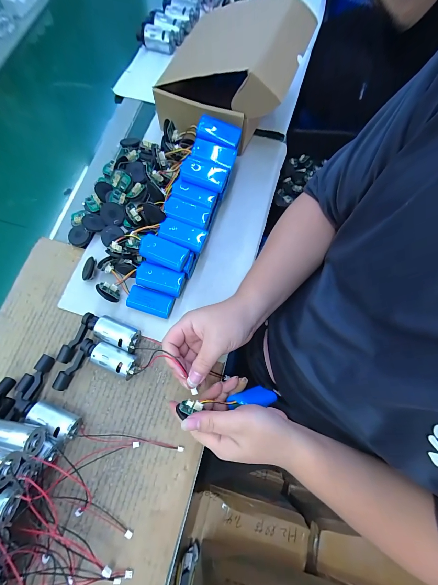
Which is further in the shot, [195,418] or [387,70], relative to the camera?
[387,70]

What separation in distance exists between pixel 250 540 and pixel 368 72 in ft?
4.153

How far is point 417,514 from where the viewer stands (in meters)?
0.236

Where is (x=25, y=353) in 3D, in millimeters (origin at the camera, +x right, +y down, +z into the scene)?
(-295, 93, 339)

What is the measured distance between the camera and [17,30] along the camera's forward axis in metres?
0.610

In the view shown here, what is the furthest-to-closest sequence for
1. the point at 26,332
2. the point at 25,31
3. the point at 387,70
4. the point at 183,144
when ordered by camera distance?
the point at 387,70 → the point at 25,31 → the point at 183,144 → the point at 26,332

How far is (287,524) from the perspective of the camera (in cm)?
49.8

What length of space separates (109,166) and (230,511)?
750 millimetres

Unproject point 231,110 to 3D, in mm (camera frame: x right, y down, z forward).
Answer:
(12, -286, 437)

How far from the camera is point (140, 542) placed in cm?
26.6

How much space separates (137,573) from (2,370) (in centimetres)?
32.1

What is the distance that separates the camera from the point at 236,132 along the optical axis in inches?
16.88

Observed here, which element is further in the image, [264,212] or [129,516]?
[264,212]

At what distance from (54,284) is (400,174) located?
0.458 m

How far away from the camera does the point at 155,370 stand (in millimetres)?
345

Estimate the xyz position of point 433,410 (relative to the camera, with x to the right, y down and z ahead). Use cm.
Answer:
(16.4, 9.4, 19.9)

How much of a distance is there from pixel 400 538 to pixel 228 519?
0.390 meters

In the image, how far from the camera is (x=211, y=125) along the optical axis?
1.369 feet

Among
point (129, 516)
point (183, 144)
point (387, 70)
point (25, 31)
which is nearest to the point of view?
point (129, 516)

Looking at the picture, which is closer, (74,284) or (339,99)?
(74,284)

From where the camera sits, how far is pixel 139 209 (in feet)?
1.290

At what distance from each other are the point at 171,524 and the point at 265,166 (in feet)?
1.945

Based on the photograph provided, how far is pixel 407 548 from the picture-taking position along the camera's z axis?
0.783 ft
